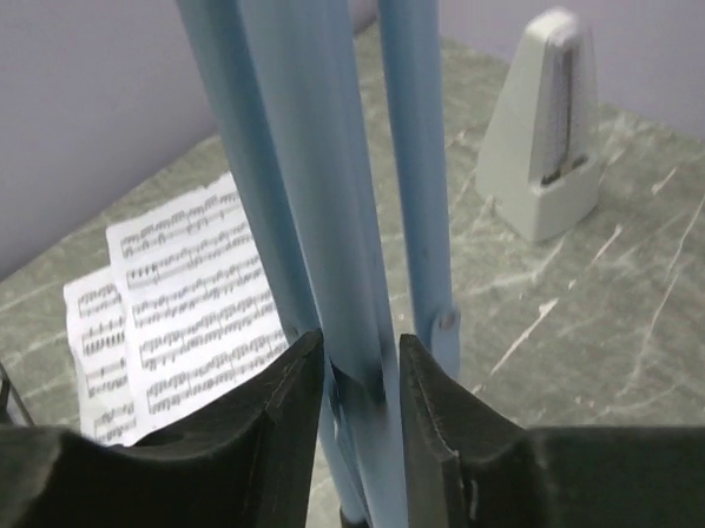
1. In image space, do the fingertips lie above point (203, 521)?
yes
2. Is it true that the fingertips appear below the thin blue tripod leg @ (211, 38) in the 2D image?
yes
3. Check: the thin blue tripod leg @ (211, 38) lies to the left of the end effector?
yes
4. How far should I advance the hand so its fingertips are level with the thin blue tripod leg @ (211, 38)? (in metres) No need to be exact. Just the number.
0.03
